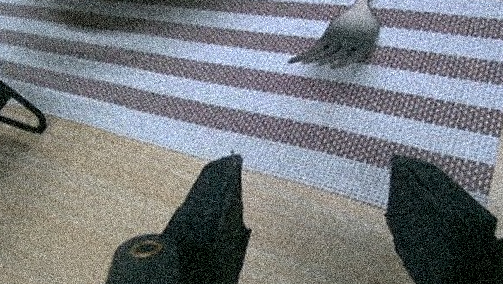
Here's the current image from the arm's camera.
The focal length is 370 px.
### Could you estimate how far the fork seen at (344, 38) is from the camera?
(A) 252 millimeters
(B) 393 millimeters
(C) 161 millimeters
(C)

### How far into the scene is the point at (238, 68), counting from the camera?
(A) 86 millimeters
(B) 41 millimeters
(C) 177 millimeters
(C)

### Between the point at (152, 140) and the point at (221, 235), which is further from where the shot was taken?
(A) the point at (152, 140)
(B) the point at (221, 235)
(A)

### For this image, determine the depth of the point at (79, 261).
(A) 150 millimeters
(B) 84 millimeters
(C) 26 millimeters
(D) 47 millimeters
(A)

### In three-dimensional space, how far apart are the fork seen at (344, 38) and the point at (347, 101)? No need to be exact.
31 millimeters.

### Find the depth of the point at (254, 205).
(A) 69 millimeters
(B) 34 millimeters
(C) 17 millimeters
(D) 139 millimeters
(D)

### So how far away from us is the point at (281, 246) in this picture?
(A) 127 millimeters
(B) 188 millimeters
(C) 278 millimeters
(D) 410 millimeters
(A)

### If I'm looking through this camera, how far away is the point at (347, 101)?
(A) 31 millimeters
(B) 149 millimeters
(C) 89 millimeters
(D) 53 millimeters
(B)

